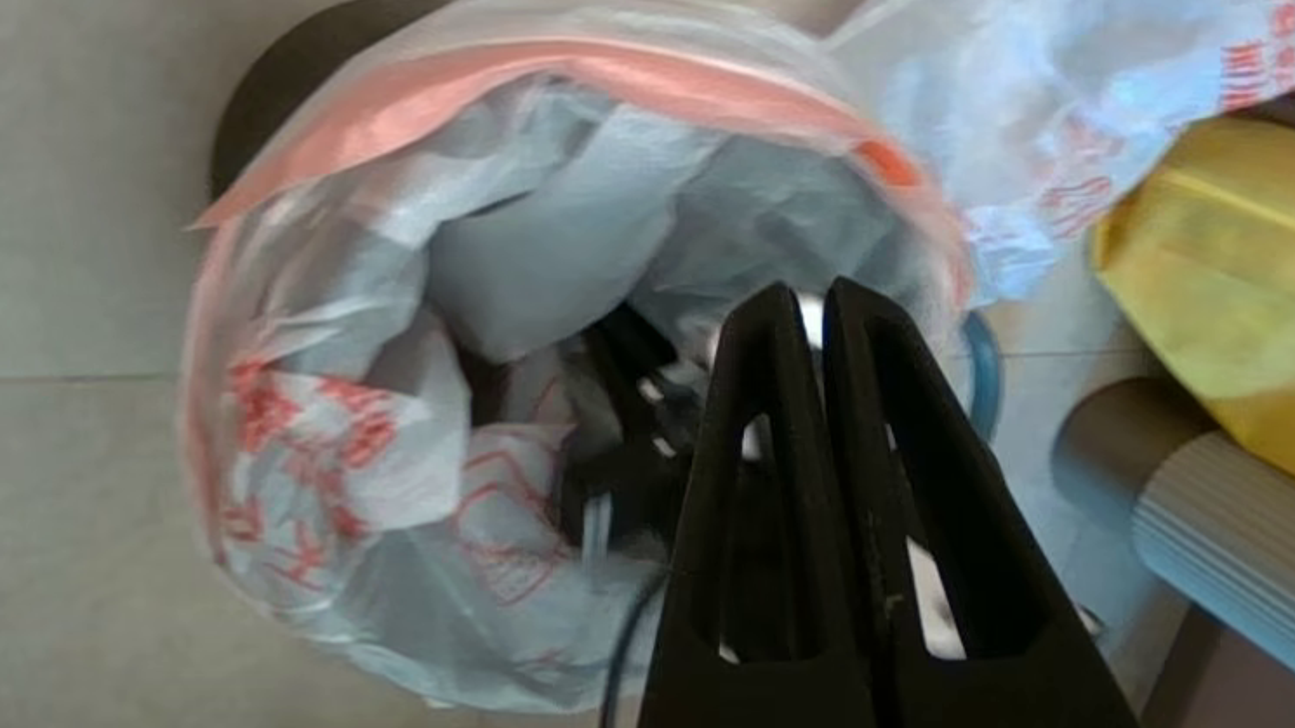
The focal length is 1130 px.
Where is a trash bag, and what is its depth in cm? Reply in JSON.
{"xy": [584, 152], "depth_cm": 32.7}
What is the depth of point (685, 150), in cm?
33.8
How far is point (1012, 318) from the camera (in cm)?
85.0
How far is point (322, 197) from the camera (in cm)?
29.7
